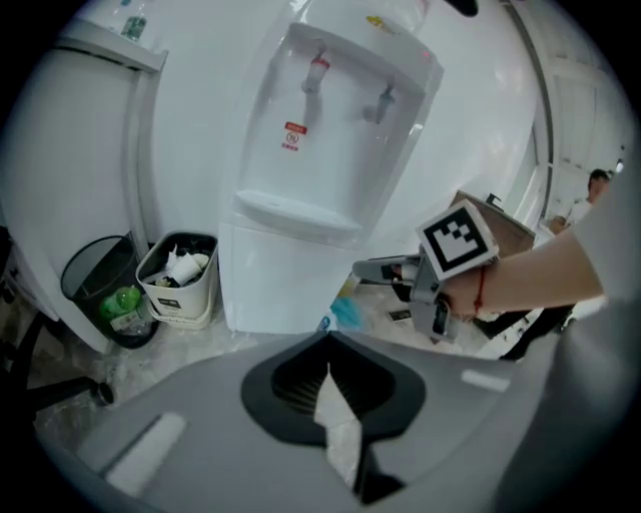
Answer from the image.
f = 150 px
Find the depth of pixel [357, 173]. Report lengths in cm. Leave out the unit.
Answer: 25.4
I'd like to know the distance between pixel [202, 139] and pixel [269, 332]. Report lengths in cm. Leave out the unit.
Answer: 64.6
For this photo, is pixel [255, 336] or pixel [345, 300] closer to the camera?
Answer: pixel [255, 336]
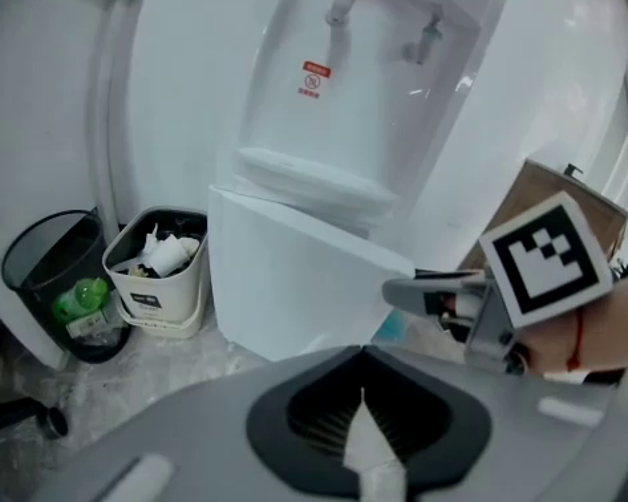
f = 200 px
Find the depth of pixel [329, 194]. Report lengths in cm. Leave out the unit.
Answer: 25.5
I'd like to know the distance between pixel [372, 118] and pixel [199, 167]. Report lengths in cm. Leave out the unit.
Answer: 45.0
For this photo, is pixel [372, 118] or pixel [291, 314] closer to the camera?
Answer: pixel [372, 118]
